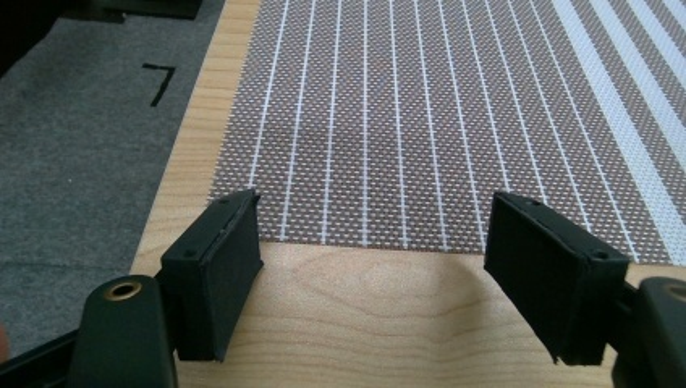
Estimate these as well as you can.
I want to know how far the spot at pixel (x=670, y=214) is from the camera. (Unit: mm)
The camera is 125 mm from the spot at pixel (x=670, y=214).
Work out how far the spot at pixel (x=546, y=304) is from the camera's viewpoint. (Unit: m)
Depth: 0.071 m.
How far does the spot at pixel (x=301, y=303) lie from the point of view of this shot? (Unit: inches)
Roughly 3.9 in from the viewpoint.
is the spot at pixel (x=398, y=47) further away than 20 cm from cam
No
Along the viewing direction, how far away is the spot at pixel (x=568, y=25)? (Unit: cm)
Depth: 17.9 cm.
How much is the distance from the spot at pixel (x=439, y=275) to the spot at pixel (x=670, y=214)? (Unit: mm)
My estimate is 91 mm.
